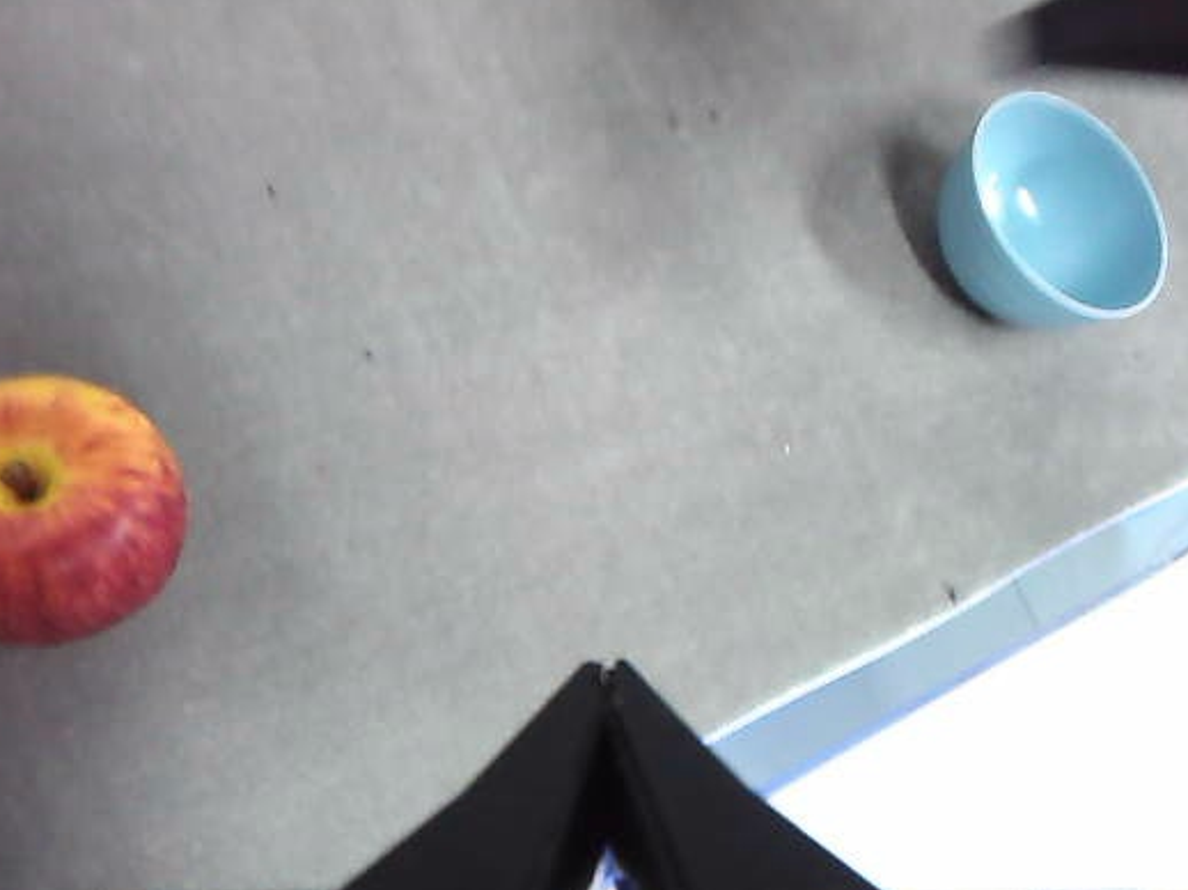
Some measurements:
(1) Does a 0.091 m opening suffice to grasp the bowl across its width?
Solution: no
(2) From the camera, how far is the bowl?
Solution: 0.557 m
